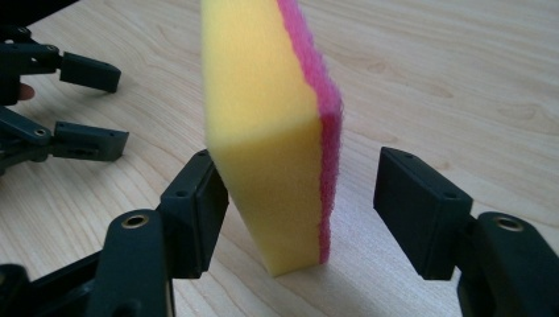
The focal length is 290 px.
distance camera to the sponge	59 mm
